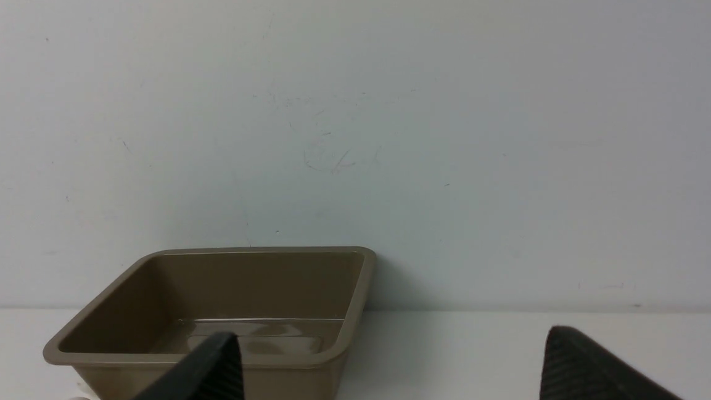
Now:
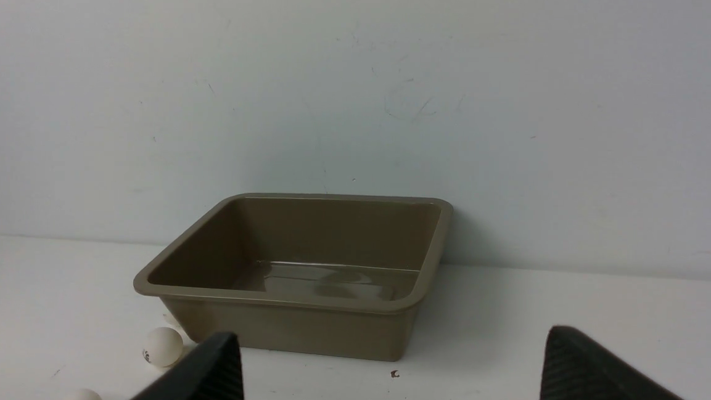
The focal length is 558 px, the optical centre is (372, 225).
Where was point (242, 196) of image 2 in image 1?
[161, 254]
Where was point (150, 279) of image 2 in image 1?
[61, 347]
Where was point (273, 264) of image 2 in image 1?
[197, 322]
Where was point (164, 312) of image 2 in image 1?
[78, 381]
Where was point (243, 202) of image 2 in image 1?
[162, 259]
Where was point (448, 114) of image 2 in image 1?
[365, 166]
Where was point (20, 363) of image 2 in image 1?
out of view
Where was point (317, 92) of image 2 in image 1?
[235, 148]
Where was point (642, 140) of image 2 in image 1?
[543, 185]
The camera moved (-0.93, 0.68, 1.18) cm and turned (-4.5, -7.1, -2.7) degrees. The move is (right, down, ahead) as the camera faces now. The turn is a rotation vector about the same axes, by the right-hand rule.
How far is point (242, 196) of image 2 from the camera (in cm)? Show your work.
Same point in image 1: (161, 254)
Lens distortion: small
With the camera's turn undone = (161, 254) rotated by (4.5, 7.1, 2.7) degrees = (237, 202)
Parallax in y = 202 - 196 = 6 px, too small to triangulate
Estimated depth ≈ 73.5 cm
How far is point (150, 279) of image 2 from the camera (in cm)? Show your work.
Same point in image 1: (61, 347)
Lens distortion: small
With the camera's turn undone = (61, 347) rotated by (4.5, 7.1, 2.7) degrees = (145, 284)
Parallax in x = 145 - 150 = -5 px, too small to triangulate
Estimated depth ≈ 58.5 cm
